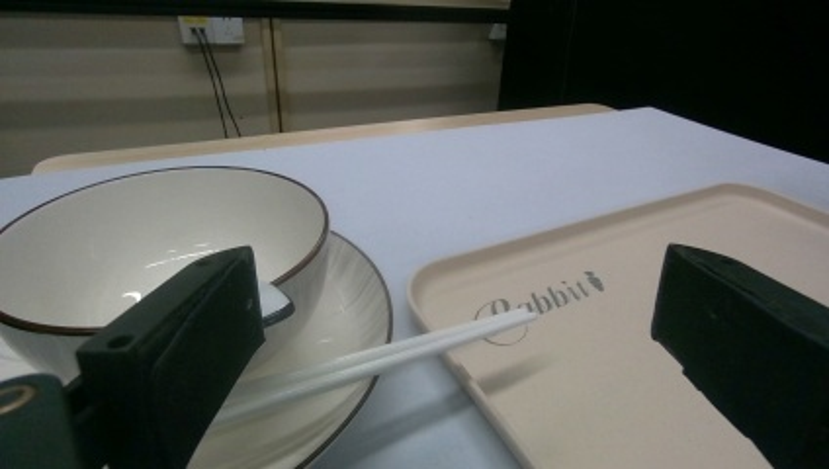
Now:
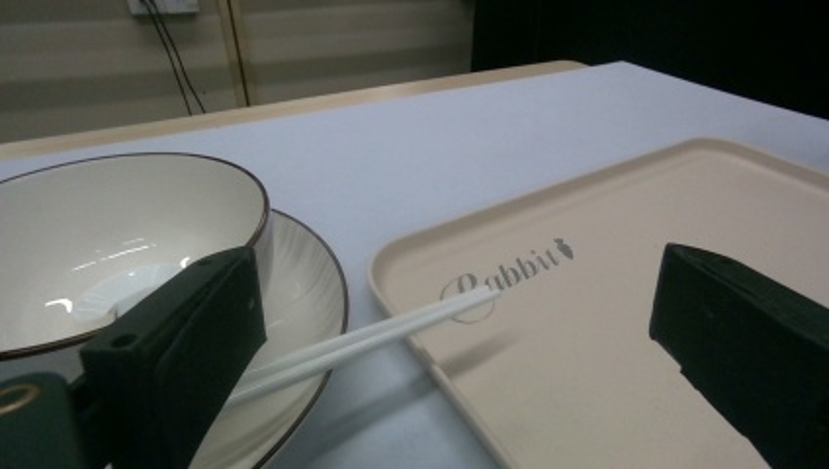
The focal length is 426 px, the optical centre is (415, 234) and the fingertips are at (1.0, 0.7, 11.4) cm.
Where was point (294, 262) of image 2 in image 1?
[338, 276]
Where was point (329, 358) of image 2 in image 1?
[369, 366]
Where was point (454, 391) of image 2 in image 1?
[490, 407]
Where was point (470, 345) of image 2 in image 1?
[504, 366]
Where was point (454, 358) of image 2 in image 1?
[489, 377]
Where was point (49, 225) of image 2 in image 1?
[130, 225]
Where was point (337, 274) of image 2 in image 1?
[381, 290]
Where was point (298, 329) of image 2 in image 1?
[342, 339]
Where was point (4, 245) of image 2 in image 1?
[93, 239]
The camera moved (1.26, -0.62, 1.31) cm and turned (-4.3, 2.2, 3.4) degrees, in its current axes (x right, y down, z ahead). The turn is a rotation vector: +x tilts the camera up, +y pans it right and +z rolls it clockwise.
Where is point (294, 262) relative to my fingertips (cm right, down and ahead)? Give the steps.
Same point in image 1: (338, 276)
Lens distortion: small
With the camera's turn undone = (338, 276) rotated by (4.3, -2.2, -3.4) degrees = (323, 249)
Parallax in x = 323 - 294 = 29 px
Pixels from centre = 323 - 415 = -92 px
Depth = (focal length * move right - pixels from centre * move ahead) / parallax = (426 * 1.26 - (-92) * 1.31) / 29 = (536.76 - (-120.52)) / 29 = 657.28 / 29 = 22.7 cm
Right of the camera = (x - centre x) * depth / focal length = (294 - 415) * 22.7 / 426 = -6.4 cm
Down from the camera = (y - centre y) * depth / focal length = (262 - 234) * 22.7 / 426 = 1.5 cm
From the fingertips = (right, down, depth) - fingertips = (-6.4, 1.5, 22.7) - (1.0, 0.7, 11.4) = (-7.4, 0.8, 11.3) cm
Between the fingers? no
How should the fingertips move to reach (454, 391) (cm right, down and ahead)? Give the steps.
Same point in image 1: (490, 407)
Lens distortion: small
With the camera's turn undone = (490, 407) rotated by (4.3, -2.2, -3.4) degrees = (480, 366)
Parallax in x = 480 - 454 = 26 px
Pixels from centre = 480 - 415 = 65 px
Depth = (focal length * move right - pixels from centre * move ahead) / parallax = (426 * 1.26 - 65 * 1.31) / 26 = (536.76 - 85.15) / 26 = 451.61 / 26 = 17.4 cm
Right of the camera = (x - centre x) * depth / focal length = (454 - 415) * 17.4 / 426 = 1.6 cm
Down from the camera = (y - centre y) * depth / focal length = (391 - 234) * 17.4 / 426 = 6.4 cm
From the fingertips = (right, down, depth) - fingertips = (1.6, 6.4, 17.4) - (1.0, 0.7, 11.4) = (0.6, 5.7, 6.0) cm
Between the fingers? no
